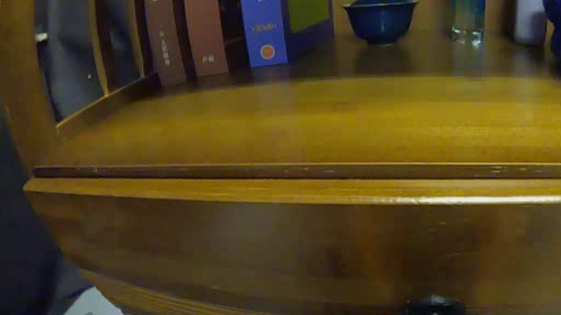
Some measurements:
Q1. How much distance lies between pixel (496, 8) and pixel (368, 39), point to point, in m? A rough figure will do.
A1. ~0.21 meters.

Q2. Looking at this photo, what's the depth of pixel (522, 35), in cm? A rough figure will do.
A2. ~29 centimeters.

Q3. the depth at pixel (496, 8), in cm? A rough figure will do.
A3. ~37 centimeters.

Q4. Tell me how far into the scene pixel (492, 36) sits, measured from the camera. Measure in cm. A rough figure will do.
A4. ~34 centimeters.

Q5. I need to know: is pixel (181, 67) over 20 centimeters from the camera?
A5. Yes.

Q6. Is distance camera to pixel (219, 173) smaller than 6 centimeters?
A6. No.

